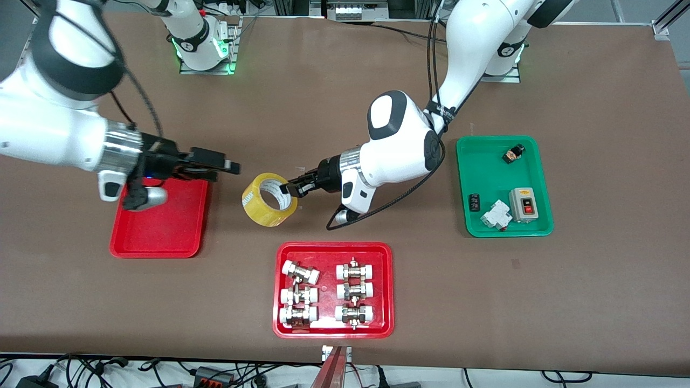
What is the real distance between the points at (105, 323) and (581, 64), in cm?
176.5
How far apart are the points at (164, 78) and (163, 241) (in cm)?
60.0
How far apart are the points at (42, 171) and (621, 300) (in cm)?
182.6
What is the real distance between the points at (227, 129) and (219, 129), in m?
0.03
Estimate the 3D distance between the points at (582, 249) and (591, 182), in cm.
22.8
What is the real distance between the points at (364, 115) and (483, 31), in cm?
63.0
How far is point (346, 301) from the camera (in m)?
0.99
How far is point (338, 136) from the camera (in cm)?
118.7
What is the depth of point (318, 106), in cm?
122.4
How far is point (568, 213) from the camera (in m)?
1.10
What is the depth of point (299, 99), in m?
1.23
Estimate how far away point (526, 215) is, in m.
1.04
